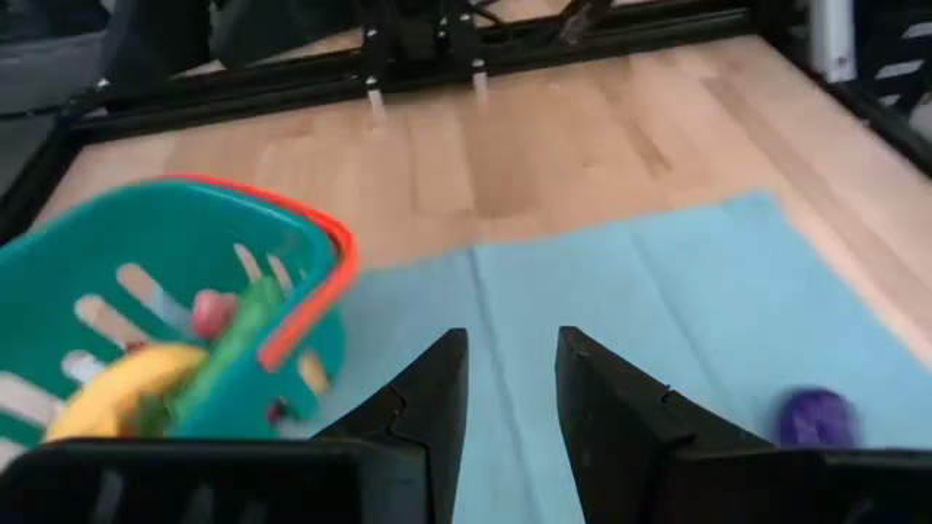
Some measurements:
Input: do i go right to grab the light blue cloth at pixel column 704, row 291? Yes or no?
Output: yes
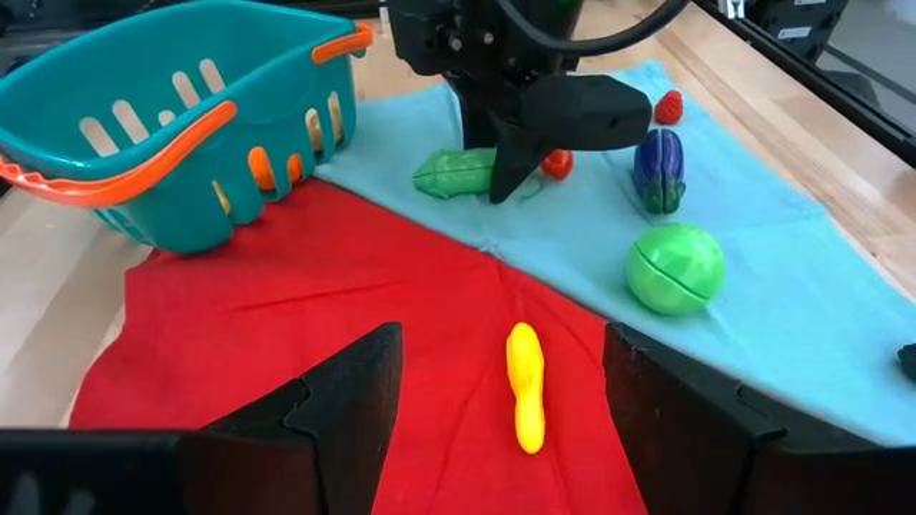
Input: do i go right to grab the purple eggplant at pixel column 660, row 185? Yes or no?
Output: yes
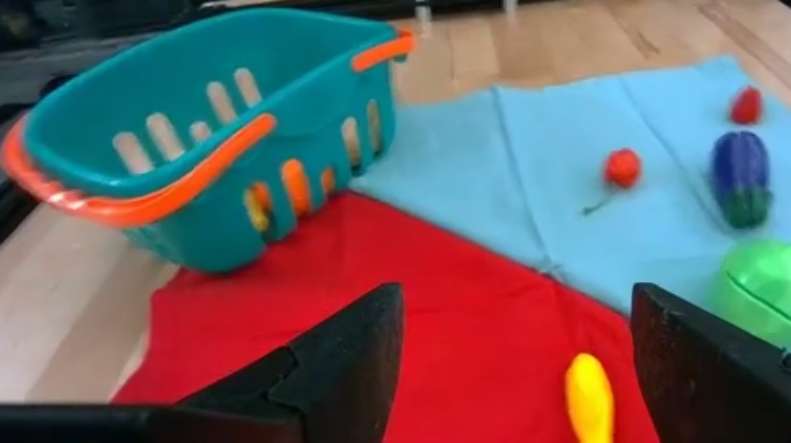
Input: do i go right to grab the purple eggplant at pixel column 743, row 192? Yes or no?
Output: yes
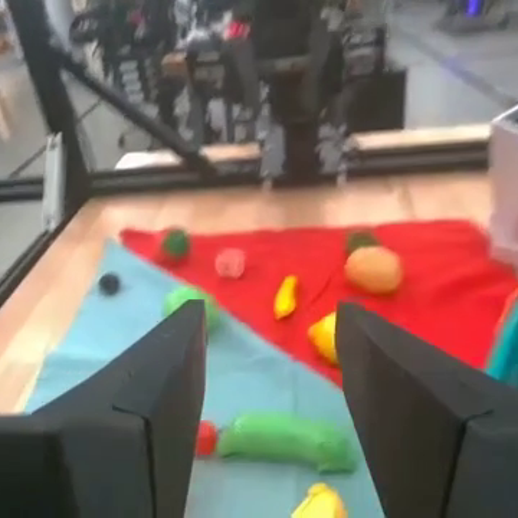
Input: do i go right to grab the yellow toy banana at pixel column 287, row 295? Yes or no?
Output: yes
